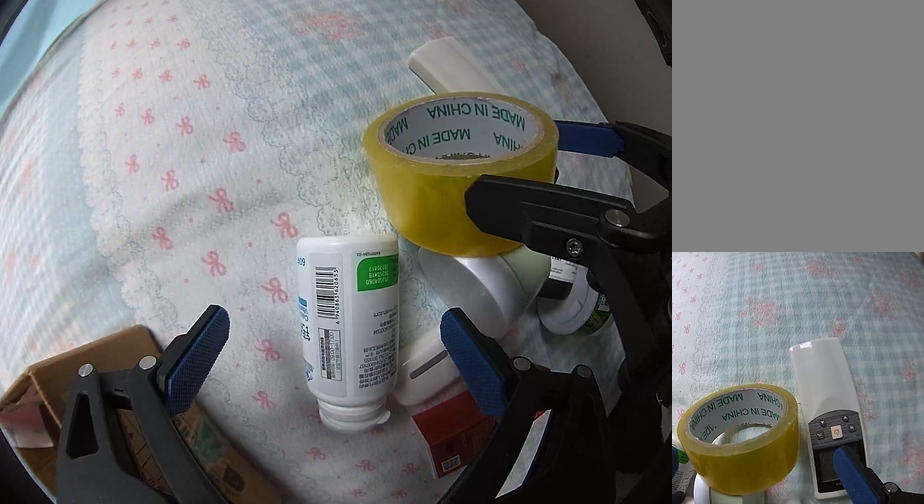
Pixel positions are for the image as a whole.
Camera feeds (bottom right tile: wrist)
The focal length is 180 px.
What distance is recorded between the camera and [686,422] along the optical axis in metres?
0.120

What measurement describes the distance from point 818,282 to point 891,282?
0.129m

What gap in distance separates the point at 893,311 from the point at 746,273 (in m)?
0.235

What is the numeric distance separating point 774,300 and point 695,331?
0.121 metres

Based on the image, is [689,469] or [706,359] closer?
[689,469]

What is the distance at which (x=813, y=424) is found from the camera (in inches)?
6.88

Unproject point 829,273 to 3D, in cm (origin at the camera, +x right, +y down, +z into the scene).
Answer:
(5.9, -16.4, 25.3)

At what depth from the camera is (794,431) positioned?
0.120 metres

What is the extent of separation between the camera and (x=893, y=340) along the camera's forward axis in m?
0.215

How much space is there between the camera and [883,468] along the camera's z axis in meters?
0.169

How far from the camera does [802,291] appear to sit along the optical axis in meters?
0.241

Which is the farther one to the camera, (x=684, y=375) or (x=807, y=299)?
(x=807, y=299)

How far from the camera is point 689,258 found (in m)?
0.299

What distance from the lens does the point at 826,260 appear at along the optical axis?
0.264 m

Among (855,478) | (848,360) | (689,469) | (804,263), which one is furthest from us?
(804,263)

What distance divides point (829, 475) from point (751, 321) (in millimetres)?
202

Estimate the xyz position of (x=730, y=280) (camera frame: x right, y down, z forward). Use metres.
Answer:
(-0.101, -0.165, 0.258)
